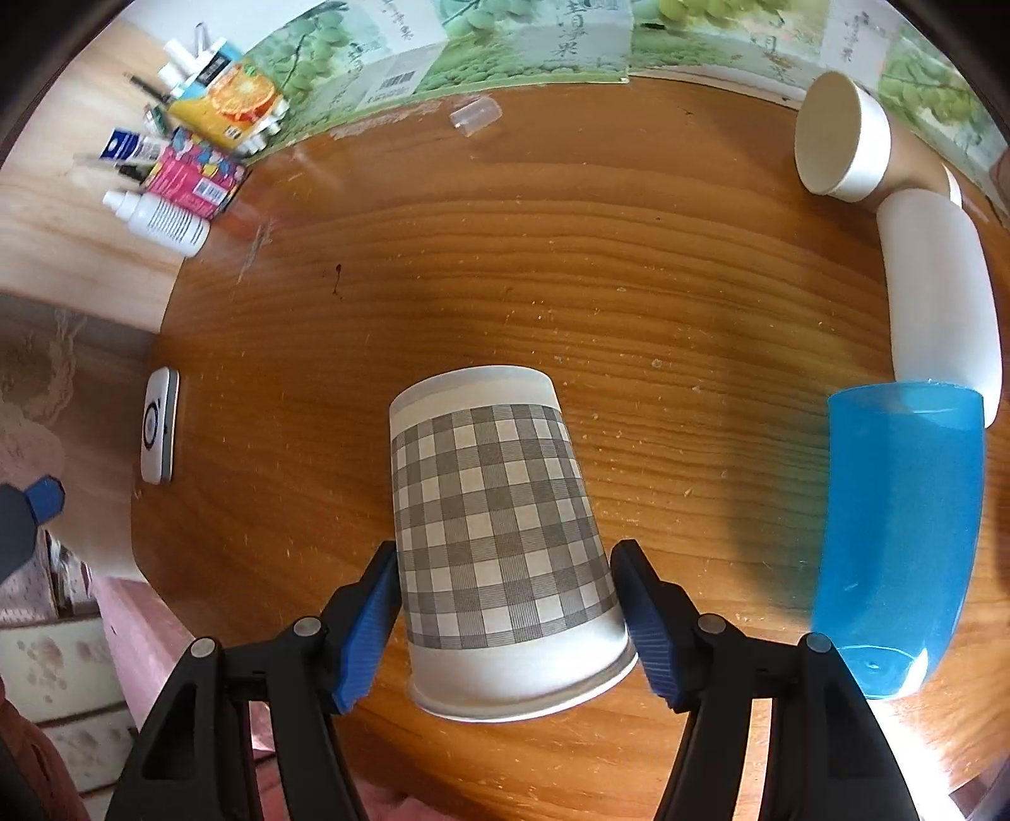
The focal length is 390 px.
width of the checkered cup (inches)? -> 2.0 inches
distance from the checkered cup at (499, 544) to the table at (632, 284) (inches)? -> 4.6 inches
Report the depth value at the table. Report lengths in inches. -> 5.7 inches
